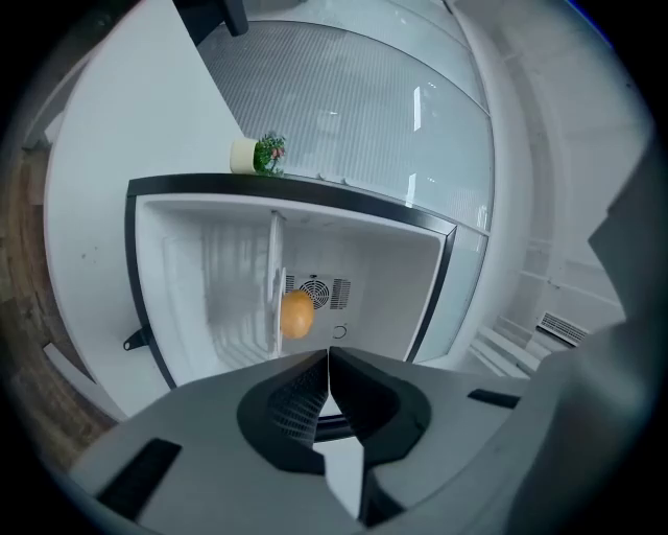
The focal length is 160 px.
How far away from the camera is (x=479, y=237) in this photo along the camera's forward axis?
0.896 metres

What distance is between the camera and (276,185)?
0.451ft

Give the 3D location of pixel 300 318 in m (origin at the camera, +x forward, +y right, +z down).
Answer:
(0.242, -0.054, 0.081)

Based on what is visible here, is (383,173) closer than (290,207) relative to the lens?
No

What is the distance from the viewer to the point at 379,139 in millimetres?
594

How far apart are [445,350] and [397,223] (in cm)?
149.4

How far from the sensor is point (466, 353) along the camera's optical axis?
1217mm

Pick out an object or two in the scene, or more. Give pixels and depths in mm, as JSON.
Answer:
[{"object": "small potted plant", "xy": [258, 156], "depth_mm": 421}]

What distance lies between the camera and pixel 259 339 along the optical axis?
1.265 feet

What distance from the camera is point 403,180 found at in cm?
66.8

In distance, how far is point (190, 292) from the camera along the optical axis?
22.8cm

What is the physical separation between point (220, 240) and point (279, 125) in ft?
1.808

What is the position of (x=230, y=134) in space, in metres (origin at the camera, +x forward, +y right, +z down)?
(0.335, -0.310, -0.398)

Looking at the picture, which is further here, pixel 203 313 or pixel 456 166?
pixel 456 166

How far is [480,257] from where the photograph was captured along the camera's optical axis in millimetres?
946

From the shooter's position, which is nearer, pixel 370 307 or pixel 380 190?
pixel 370 307

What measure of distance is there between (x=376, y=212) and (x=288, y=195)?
0.312ft

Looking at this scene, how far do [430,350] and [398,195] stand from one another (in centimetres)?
115.0
